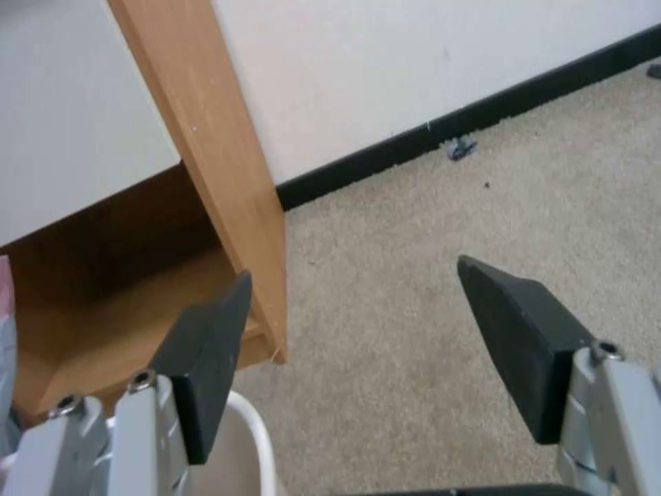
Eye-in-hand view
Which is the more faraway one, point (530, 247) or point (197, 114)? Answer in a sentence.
In terms of distance to the camera, between point (530, 247) and point (197, 114) the larger belongs to point (530, 247).
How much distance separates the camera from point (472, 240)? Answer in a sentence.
The range from the camera to point (472, 240) is 564 mm.
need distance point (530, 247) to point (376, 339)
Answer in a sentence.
The distance of point (530, 247) from point (376, 339) is about 276 mm.
